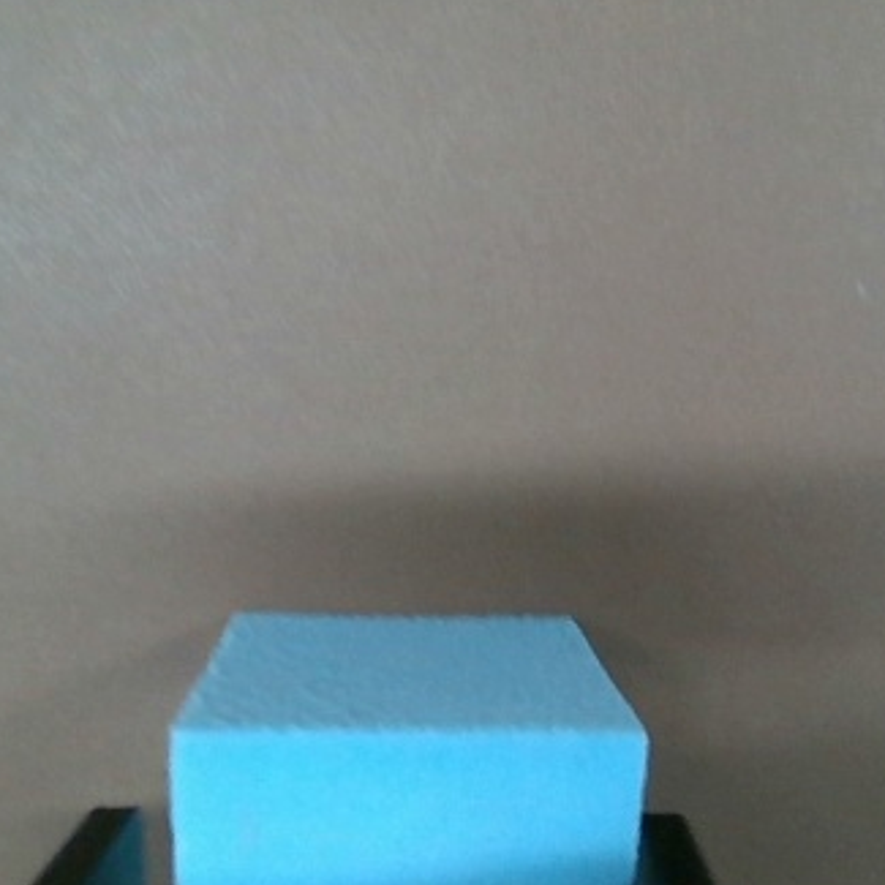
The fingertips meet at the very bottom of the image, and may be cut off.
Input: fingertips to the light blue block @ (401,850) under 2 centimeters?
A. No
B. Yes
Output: A
